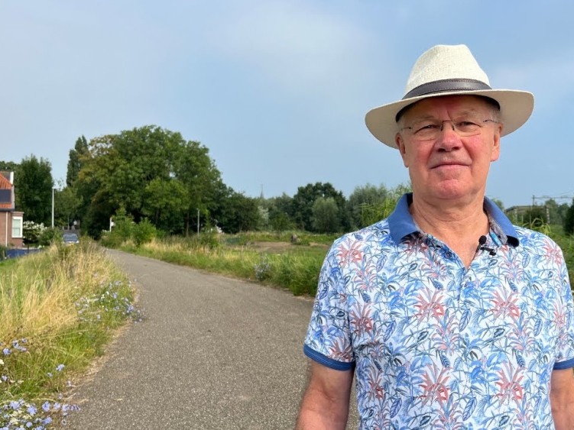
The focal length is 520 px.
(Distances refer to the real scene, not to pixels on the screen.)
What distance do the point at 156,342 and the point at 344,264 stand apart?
5611 mm

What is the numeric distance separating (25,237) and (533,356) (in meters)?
49.7

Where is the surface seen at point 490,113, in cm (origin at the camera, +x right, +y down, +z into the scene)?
(62, -31, 156)

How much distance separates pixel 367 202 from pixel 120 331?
4972 millimetres

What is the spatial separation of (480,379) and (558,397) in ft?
1.17

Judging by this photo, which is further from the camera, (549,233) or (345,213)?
(345,213)

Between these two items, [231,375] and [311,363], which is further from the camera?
[231,375]

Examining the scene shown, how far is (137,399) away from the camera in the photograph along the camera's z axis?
4.44 metres

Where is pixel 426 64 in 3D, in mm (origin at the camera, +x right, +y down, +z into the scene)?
(417, -451, 1545)

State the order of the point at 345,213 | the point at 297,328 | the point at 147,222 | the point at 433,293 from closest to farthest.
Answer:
the point at 433,293, the point at 297,328, the point at 147,222, the point at 345,213

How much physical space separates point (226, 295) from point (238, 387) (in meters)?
5.96

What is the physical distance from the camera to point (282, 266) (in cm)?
1164

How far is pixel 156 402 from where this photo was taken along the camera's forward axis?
4.37m

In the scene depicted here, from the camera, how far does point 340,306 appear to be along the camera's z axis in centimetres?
141

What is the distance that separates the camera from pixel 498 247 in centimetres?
149

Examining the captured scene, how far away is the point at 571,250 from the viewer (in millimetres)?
6121

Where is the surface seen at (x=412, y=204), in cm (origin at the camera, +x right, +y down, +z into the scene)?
(41, -3, 167)

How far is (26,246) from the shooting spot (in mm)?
43033

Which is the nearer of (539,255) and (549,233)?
(539,255)

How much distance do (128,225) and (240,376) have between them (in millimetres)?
34075

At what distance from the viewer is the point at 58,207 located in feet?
190

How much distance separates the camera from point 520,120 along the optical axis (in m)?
1.69

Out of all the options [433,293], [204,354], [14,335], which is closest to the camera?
[433,293]
